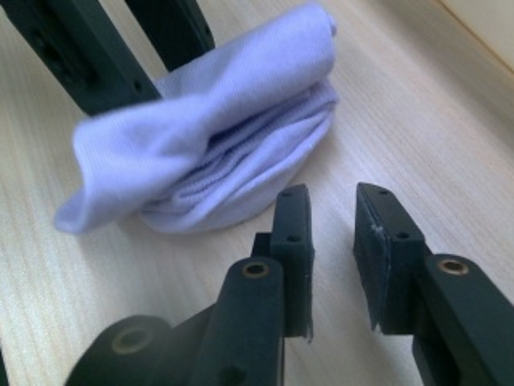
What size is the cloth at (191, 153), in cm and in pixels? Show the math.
True size ≈ 9.9 cm
Edges: (55, 223), (329, 83)
Apparent size = √((329 − 55)² + (223 − 83)²) = 308 px
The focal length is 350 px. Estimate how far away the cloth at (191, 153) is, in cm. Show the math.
Distance from the camera = focal length × true size / apparent size = 350 × 9.9 / 308 = 11.2 cm
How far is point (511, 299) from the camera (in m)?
0.112
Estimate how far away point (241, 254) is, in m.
0.125
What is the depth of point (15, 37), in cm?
17.5
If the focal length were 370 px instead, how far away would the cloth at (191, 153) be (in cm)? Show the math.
Distance from the camera = focal length × true size / apparent size = 370 × 9.9 / 308 = 11.9 cm
